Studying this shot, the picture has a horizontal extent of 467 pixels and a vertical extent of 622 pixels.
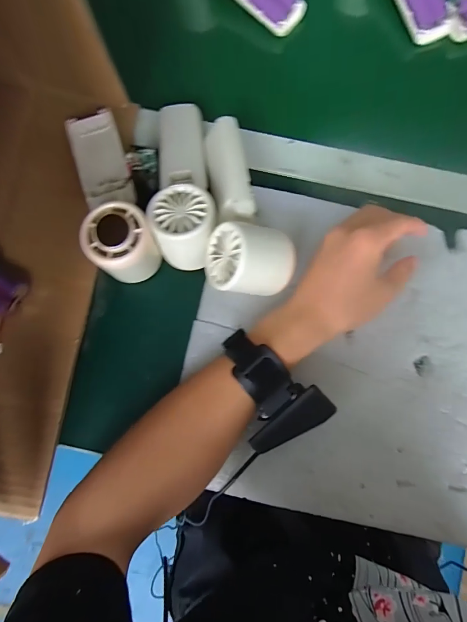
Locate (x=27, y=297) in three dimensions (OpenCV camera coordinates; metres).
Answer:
(-0.183, -0.010, 0.308)

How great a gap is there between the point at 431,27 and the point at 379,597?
529 millimetres

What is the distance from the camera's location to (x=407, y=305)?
31.8cm

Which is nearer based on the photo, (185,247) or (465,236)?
(185,247)

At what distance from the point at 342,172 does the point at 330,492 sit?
0.31 metres

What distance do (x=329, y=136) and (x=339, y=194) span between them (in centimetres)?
17.9

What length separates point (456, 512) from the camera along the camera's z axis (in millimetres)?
283

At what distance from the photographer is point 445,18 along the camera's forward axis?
375 millimetres

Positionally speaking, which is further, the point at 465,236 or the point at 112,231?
the point at 465,236

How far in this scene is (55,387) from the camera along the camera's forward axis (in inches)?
11.95

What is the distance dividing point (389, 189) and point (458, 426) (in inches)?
9.23

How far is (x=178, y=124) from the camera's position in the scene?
34.3cm

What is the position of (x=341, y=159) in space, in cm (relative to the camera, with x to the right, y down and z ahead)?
(11.0, -15.2, 35.4)

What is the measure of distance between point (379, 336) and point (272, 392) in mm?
121

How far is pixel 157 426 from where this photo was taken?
259 mm

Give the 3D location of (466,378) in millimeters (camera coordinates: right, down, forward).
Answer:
(211, 62, 306)

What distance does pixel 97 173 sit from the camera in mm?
332

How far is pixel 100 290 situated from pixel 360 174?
0.28m

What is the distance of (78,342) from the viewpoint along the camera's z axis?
31.1cm

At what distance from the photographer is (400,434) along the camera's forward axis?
29.8 cm

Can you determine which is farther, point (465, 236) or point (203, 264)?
point (465, 236)

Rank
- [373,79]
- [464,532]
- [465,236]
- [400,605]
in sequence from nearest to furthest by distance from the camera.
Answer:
1. [400,605]
2. [464,532]
3. [465,236]
4. [373,79]

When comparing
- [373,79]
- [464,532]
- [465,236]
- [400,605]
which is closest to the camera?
[400,605]
